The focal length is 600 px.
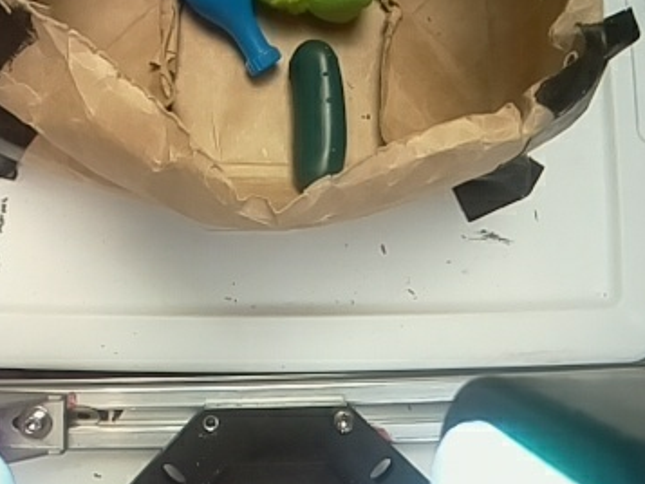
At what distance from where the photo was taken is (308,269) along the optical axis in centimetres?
29.0

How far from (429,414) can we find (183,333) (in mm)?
122

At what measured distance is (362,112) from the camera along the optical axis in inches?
11.85

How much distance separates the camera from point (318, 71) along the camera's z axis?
280 millimetres

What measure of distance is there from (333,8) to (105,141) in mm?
151

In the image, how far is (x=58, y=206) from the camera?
10.69 inches

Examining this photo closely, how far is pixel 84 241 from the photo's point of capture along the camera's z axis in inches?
10.73

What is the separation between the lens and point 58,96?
0.542 feet

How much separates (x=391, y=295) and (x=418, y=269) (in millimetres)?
18

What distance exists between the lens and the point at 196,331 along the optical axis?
0.279 metres

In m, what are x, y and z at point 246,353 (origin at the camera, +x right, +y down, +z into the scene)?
(-0.035, 0.053, 0.282)

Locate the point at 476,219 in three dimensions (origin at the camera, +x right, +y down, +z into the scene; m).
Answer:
(0.073, -0.011, 0.304)

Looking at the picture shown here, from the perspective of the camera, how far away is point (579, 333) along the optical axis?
31.0cm

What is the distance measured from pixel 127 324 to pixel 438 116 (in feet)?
0.589

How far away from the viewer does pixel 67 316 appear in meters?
0.269

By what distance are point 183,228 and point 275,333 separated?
0.217 ft

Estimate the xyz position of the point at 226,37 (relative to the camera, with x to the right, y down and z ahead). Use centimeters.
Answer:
(-4.6, -10.2, 28.9)

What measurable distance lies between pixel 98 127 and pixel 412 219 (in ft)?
0.570
